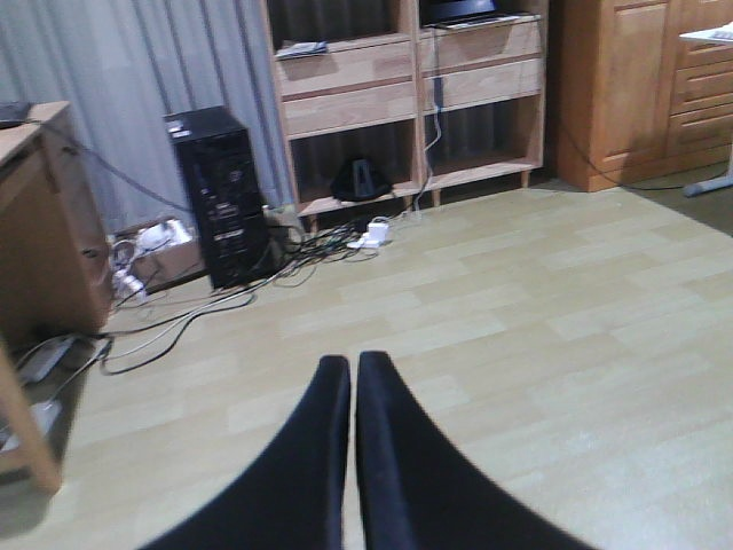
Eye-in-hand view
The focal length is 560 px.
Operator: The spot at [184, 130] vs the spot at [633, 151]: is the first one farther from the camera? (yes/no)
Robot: No
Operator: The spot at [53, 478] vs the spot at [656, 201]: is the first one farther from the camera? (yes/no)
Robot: No
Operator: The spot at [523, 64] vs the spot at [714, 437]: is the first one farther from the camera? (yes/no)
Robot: Yes
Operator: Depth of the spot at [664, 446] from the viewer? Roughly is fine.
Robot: 1.3 m
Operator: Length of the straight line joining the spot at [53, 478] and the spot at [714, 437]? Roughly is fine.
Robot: 1.5 m
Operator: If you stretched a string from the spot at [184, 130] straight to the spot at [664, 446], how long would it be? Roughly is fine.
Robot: 1.7 m
